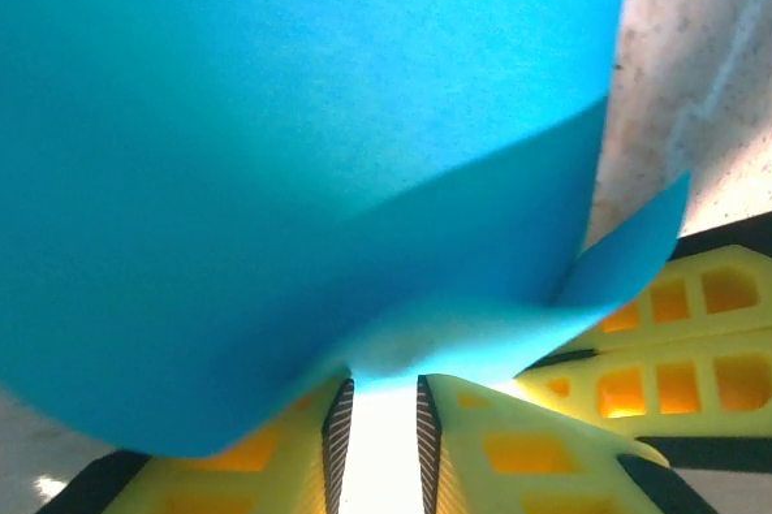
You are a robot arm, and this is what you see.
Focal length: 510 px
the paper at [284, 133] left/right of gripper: left
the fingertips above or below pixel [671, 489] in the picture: above
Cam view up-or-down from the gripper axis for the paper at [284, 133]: up
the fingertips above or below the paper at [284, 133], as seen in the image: below
